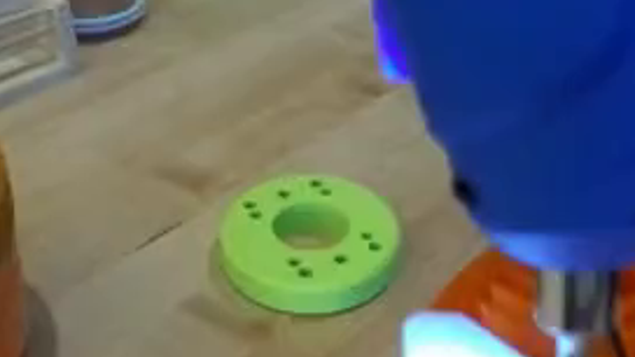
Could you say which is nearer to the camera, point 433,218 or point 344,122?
point 433,218

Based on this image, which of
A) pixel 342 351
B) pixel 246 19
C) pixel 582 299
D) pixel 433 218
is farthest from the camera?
pixel 246 19

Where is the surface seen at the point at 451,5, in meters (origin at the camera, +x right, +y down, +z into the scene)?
(0.015, -0.019, 0.093)

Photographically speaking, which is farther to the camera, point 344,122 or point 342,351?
point 344,122

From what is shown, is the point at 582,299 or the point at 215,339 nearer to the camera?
the point at 582,299

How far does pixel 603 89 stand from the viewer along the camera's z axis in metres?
0.087

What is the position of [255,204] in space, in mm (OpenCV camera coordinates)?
(-31, 13, 429)

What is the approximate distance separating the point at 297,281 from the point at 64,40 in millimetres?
261

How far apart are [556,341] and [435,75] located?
5.1 cm

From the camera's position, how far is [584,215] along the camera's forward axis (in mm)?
95

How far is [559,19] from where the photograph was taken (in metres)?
0.085

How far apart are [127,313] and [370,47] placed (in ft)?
0.952

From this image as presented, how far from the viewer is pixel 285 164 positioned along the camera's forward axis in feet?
1.608

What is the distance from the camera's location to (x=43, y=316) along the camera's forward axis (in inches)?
15.39

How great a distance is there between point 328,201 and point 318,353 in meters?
0.087

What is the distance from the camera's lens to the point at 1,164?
0.318 meters

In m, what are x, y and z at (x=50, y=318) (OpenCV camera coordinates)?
(-0.121, 0.064, 0.391)

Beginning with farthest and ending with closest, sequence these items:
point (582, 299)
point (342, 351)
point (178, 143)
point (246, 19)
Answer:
point (246, 19) > point (178, 143) > point (342, 351) > point (582, 299)

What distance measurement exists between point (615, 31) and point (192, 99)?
475 millimetres

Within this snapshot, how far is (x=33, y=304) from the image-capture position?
0.398 meters

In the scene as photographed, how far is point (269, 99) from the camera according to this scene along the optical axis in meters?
0.547

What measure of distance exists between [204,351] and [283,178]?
133 mm

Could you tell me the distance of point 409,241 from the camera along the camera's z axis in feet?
1.432
